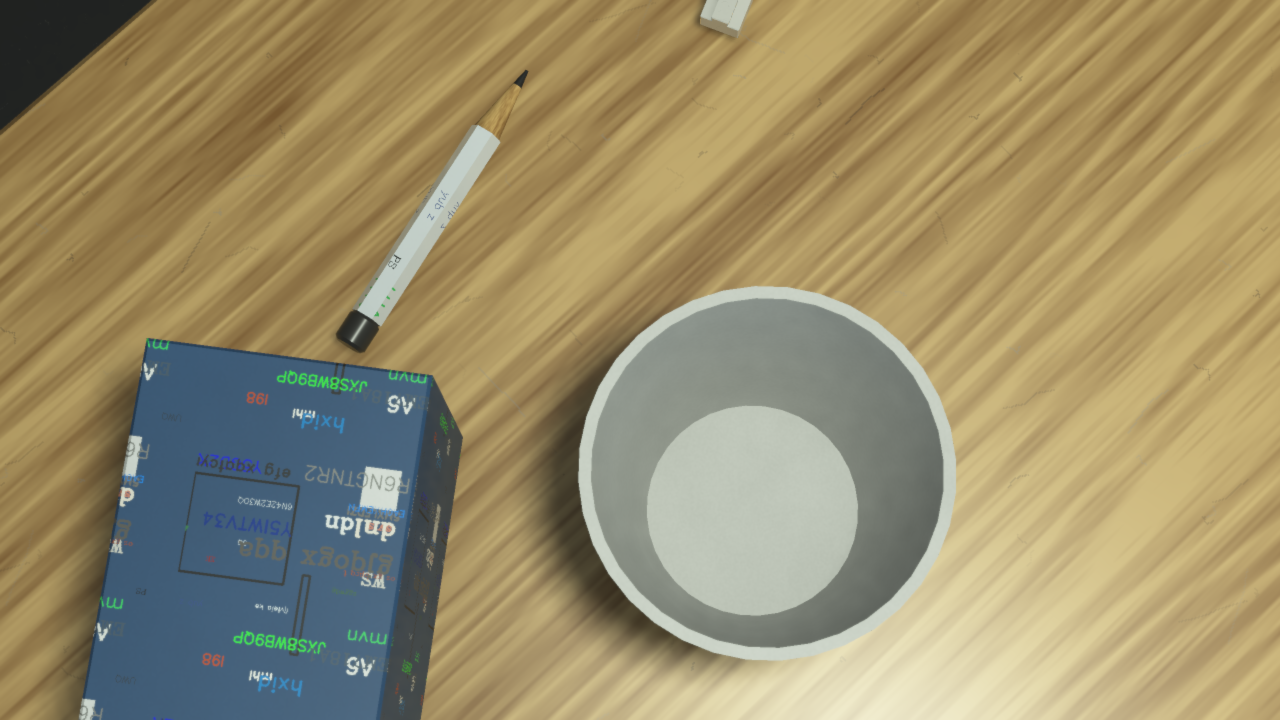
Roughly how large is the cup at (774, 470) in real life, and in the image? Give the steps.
Actual span ≈ 9.0 cm
Edge pixels: (589, 532), (944, 414)
Span in pixels = sqrt((944 - 589)^2 + (532 - 414)^2) = 374 px
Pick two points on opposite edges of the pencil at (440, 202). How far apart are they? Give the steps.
Actual span ≈ 9.3 cm
Edge pixels: (347, 346), (526, 70)
Span in pixels = sqrt((526 - 347)^2 + (346 - 70)^2) = 329 px
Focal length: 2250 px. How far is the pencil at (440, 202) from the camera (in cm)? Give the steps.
Distance = focal length * actual span / span in pixels = 2250 * 9.3 / 329 = 63.6 cm
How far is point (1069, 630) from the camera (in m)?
0.610
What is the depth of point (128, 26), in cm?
64.4
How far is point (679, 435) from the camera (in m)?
0.617
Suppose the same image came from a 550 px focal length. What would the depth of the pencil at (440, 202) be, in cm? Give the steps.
Distance = focal length * actual span / span in pixels = 550 * 9.3 / 329 = 15.5 cm
